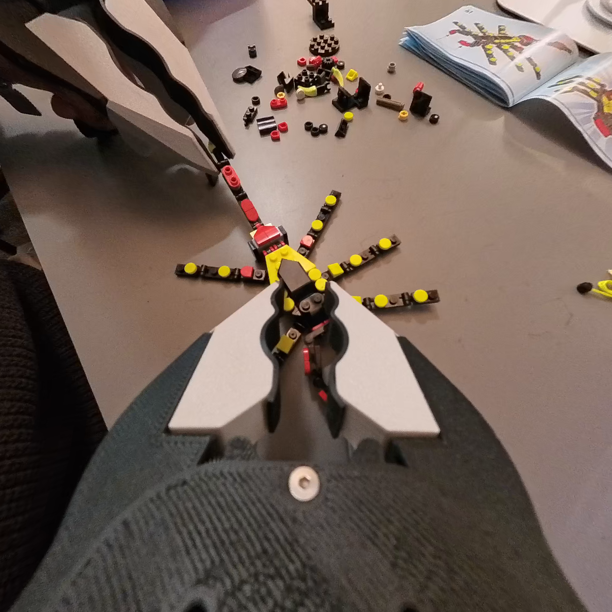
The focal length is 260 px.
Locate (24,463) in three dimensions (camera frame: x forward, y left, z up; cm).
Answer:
(12.7, 13.9, -7.8)

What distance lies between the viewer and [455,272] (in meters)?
0.178

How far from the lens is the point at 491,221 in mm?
191

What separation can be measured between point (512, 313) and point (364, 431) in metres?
0.156

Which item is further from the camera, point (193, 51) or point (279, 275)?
point (193, 51)

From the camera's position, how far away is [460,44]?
0.251 metres

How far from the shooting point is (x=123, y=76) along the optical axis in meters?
0.145

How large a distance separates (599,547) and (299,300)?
7.58 inches

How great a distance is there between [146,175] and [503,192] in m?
0.291

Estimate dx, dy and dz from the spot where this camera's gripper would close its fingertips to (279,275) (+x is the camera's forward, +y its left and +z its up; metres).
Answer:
(0.007, 0.017, 0.004)

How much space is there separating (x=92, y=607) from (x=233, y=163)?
9.75 inches

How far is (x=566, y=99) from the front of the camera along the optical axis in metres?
0.205

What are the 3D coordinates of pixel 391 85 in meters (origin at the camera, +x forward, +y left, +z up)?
(0.247, -0.083, 0.212)

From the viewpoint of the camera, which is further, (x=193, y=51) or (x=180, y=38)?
(x=193, y=51)

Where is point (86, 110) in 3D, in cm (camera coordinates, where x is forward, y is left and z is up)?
(18.1, 15.4, 13.7)

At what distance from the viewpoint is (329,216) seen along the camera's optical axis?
19.1cm

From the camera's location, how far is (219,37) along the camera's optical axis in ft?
0.927

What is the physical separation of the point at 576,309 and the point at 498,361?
0.215ft

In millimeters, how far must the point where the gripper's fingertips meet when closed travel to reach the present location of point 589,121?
266

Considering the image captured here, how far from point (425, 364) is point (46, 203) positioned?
0.982 ft

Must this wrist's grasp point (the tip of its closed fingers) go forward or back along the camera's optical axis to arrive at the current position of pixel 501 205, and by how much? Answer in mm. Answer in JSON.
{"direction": "forward", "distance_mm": 43}

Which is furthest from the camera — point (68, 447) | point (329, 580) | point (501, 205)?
point (501, 205)

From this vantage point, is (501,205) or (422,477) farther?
(501,205)

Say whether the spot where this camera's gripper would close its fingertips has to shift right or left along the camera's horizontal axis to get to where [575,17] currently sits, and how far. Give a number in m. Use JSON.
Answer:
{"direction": "right", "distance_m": 0.281}

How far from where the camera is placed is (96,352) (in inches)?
6.54

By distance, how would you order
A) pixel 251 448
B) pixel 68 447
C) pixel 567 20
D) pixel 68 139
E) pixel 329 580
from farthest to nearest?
pixel 567 20, pixel 68 139, pixel 68 447, pixel 251 448, pixel 329 580

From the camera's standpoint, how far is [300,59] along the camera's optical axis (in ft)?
0.853
